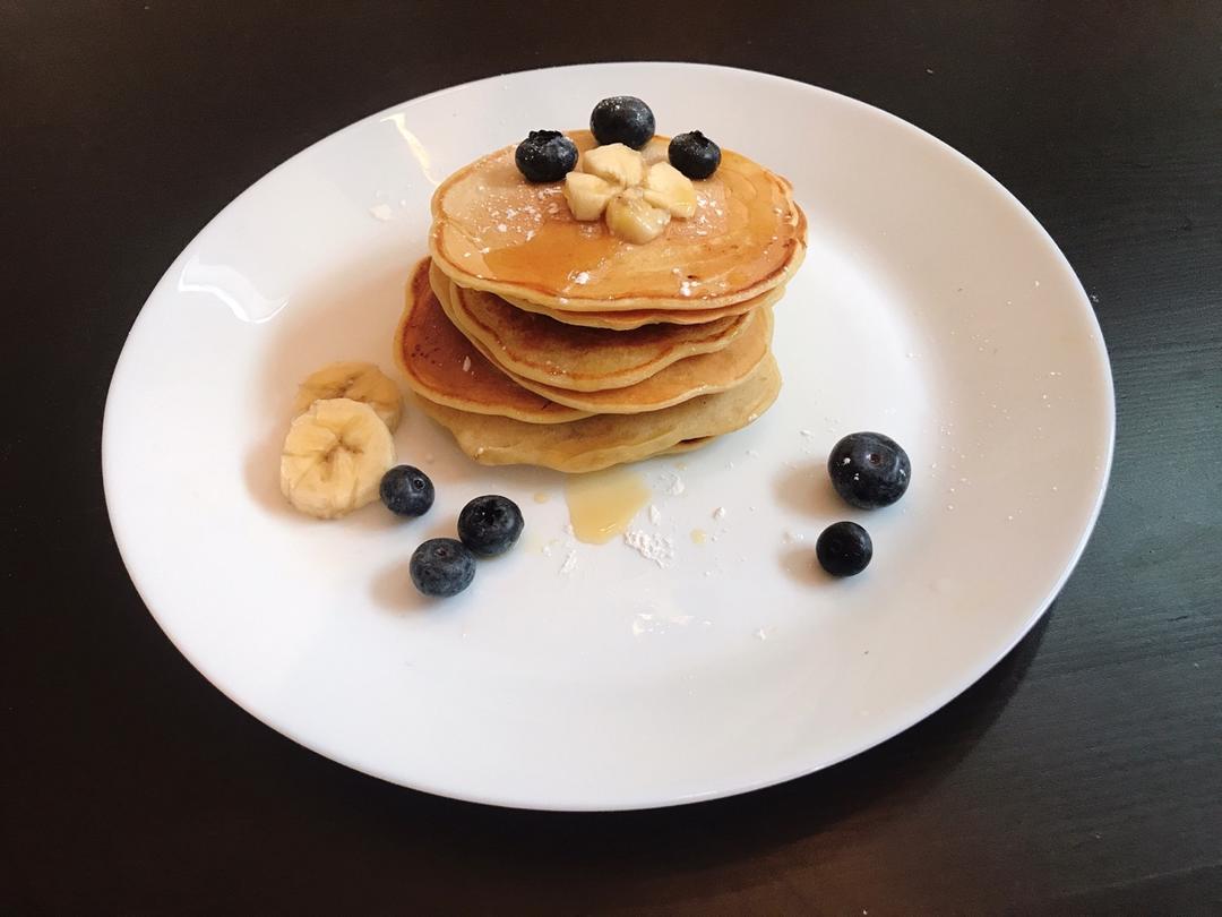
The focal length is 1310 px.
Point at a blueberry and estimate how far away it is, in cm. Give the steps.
Location: (869, 470)
Opposite edges: (828, 456), (906, 483)
Size in pixels = sqrt((906 - 828)^2 + (483 - 456)^2) = 83 px
Real size ≈ 2.0 cm
Distance from the camera = focal length * real size / size in pixels = 1310 * 2.0 / 83 = 31.6 cm
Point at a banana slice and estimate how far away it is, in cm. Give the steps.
Location: (335, 457)
Opposite edges: (301, 510), (369, 405)
Size in pixels = sqrt((369 - 301)^2 + (510 - 405)^2) = 125 px
Real size ≈ 3.2 cm
Distance from the camera = focal length * real size / size in pixels = 1310 * 3.2 / 125 = 33.5 cm
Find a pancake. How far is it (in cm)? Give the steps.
Location: (601, 263)
Opposite edges: (432, 233), (803, 245)
Size in pixels = sqrt((803 - 432)^2 + (245 - 233)^2) = 371 px
Real size ≈ 9.3 cm
Distance from the camera = focal length * real size / size in pixels = 1310 * 9.3 / 371 = 32.8 cm
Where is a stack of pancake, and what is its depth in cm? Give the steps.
Location: (596, 318)
Opposite edges: (395, 348), (783, 285)
Size in pixels = sqrt((783 - 395)^2 + (348 - 285)^2) = 393 px
Real size ≈ 10.1 cm
Distance from the camera = focal length * real size / size in pixels = 1310 * 10.1 / 393 = 33.7 cm
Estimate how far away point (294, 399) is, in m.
0.357
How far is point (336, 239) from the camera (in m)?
0.392
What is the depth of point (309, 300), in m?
0.379
